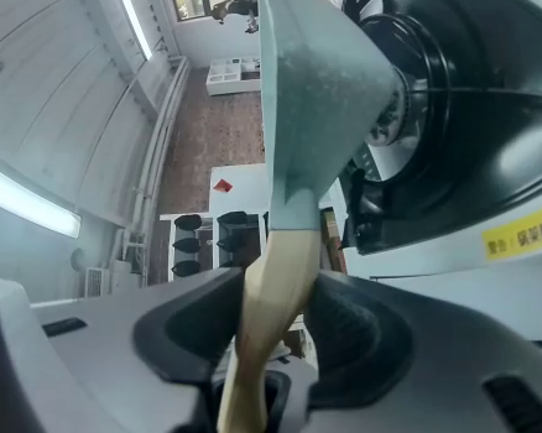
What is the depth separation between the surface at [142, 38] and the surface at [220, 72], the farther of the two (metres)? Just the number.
1.29
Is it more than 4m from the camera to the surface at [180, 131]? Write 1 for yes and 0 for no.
0
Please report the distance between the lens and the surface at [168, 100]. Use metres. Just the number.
2.54
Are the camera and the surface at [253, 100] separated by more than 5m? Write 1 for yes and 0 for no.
0
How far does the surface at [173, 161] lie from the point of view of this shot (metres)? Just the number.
2.66
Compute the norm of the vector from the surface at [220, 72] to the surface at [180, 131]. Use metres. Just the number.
1.42
